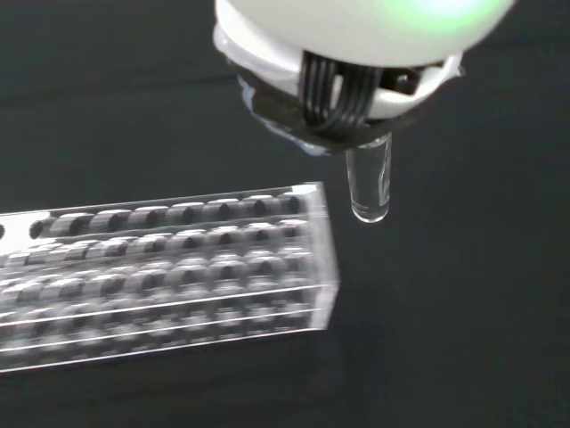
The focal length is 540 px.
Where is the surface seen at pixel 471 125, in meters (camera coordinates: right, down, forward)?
(0.175, -0.085, 0.521)

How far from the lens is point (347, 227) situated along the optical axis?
17.63 inches

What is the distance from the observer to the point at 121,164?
1.548 feet

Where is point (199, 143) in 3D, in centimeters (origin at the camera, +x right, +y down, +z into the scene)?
(-8.0, -6.5, 49.0)

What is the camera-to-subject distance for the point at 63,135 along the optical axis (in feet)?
1.597

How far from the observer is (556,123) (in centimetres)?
52.8

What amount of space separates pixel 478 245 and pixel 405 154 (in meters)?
0.106

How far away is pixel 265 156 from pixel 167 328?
182 mm

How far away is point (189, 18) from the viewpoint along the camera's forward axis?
59.0 cm

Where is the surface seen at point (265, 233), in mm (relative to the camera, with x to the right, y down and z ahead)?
(-15, 13, 377)

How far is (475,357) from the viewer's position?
0.391 m

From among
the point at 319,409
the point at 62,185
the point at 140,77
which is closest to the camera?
the point at 319,409

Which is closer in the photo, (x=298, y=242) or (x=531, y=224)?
(x=298, y=242)

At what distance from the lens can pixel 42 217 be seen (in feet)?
1.175

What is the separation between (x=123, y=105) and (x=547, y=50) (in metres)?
0.445

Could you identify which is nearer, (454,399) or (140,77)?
(454,399)

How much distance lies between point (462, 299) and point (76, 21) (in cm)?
47.2

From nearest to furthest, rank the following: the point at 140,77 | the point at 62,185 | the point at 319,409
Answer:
the point at 319,409 < the point at 62,185 < the point at 140,77

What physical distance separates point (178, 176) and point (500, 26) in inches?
15.88

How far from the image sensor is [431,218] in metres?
0.457

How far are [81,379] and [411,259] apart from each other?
25.6 cm

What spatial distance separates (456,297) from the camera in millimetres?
417

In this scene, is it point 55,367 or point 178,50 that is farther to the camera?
point 178,50
